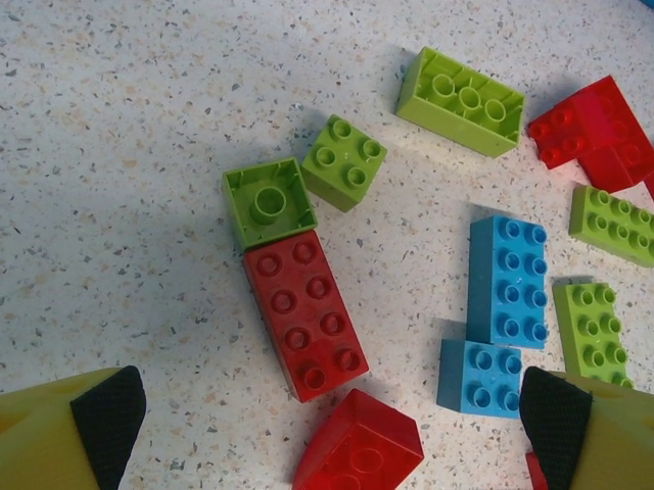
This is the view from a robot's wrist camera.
Prompt: What distance separates the long red brick @ (305, 314) from the point at (95, 202) (cm)? Round it. Digits only.
Response: 10

Prompt: What distance separates the point at (506, 31) from the point at (189, 378) (cm)? Round it. Digits only.
Response: 27

Prompt: What distance separates the point at (530, 330) from the point at (80, 210) (cm)? Round it. Digits only.
Response: 21

